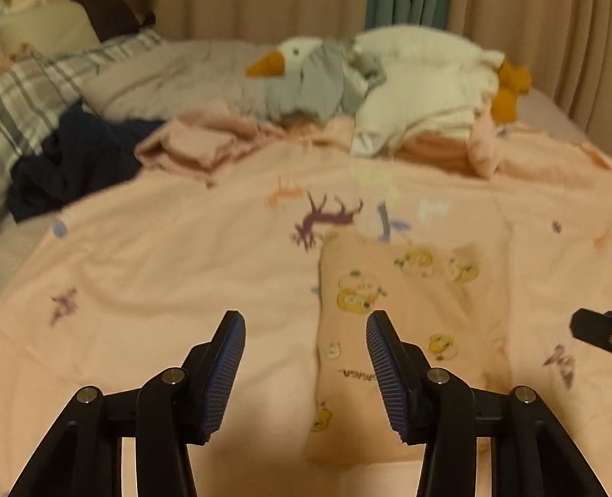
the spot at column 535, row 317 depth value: 11.0 inches
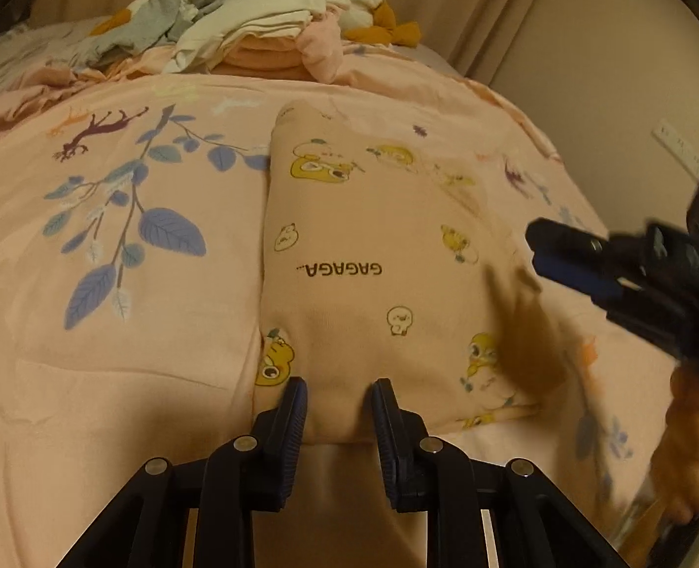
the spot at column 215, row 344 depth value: 4.7 inches
